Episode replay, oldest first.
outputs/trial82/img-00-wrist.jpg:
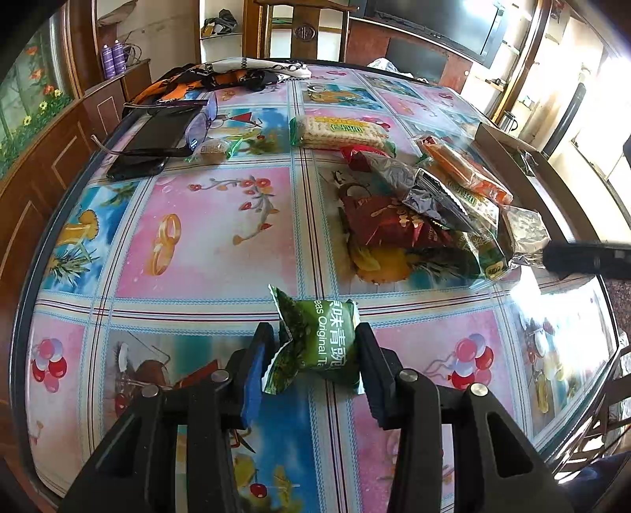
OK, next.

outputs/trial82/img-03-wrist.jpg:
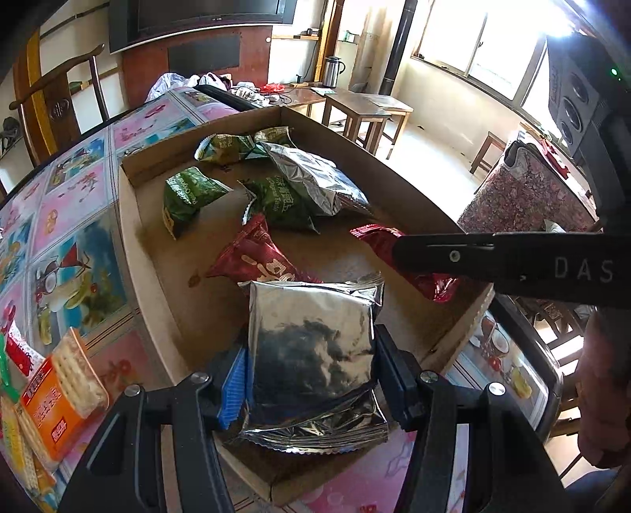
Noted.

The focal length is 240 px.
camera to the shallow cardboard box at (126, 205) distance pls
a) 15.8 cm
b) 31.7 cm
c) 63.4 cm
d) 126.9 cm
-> a) 15.8 cm
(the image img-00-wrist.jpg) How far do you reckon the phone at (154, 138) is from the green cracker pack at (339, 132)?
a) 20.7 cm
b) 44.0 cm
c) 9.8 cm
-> a) 20.7 cm
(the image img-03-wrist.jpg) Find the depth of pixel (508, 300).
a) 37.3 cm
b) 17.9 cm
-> b) 17.9 cm
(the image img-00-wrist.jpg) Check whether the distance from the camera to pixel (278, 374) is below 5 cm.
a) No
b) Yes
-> a) No
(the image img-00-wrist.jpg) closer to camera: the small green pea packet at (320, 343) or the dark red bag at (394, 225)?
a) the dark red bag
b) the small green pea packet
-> b) the small green pea packet
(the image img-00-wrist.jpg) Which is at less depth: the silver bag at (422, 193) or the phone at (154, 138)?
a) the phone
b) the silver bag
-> b) the silver bag
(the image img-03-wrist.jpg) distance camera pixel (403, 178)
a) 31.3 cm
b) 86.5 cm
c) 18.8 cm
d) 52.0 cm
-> c) 18.8 cm
